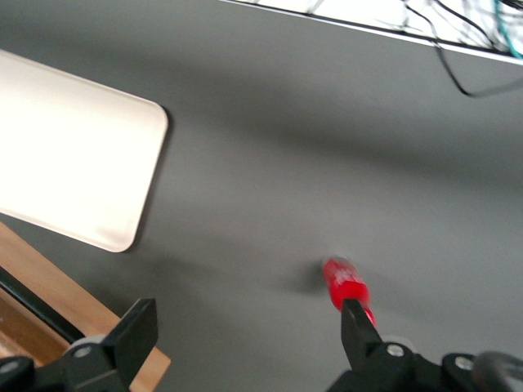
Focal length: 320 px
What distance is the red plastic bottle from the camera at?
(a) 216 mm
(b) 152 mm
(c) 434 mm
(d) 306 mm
(c)
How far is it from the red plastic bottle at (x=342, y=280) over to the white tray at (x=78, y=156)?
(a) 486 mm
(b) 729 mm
(a)
